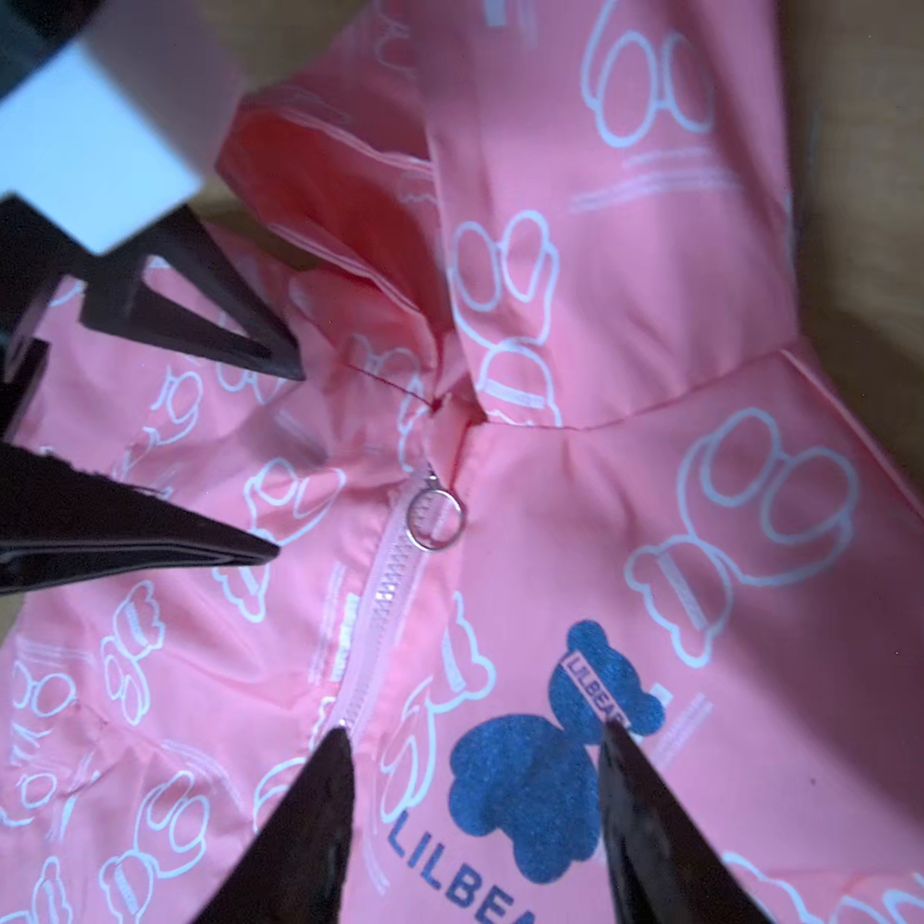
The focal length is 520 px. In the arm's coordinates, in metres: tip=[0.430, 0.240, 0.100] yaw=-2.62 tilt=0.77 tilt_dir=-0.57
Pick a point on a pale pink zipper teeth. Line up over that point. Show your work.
Pale pink zipper teeth: at (385, 592)
Where the gripper would land: (545, 688)
Gap right in the picture ≈ -0.058 m
Gap up in the picture ≈ 0.024 m
Picture right, in the arm's axes = (cos(yaw), sin(yaw)) = (cos(-2.62), sin(-2.62)) = (-0.867, -0.498)
Picture up, in the arm's axes = (-sin(yaw), cos(yaw)) = (0.498, -0.867)
Move = gap right × picture right + gap up × picture up = -0.058 × (-0.867, -0.498) + 0.024 × (0.498, -0.867) = (0.062, 0.008) m
Goal = tip + move = (0.430, 0.240) + (0.062, 0.008) = (0.492, 0.248) m
Length of the move = √(0.062² + 0.008²) = 0.063 m
Lined up to begin with (within 0.02 m)? 0.063 ≥ 0.02, so no
